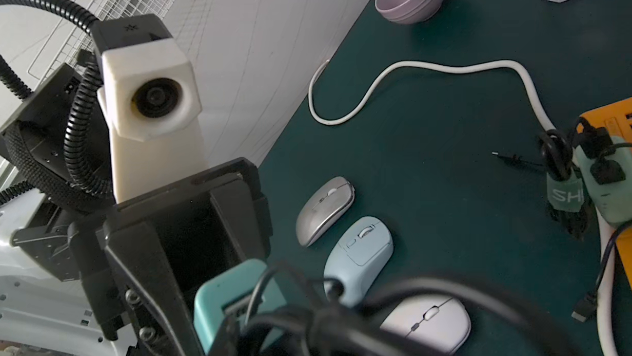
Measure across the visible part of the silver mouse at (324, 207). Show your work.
Real size ≈ 10.6 cm
Endpoints: (296, 236), (349, 183)
Apparent size = sqrt((349 - 296)^2 + (236 - 183)^2) = 75 px
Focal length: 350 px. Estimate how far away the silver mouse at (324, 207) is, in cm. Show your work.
Distance = focal length * real size / apparent size = 350 * 10.6 / 75 = 49.5 cm
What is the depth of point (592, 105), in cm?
32.0
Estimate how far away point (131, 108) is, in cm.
13.4
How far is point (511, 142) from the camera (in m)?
0.361
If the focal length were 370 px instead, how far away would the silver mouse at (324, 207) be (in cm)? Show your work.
Distance = focal length * real size / apparent size = 370 * 10.6 / 75 = 52.3 cm
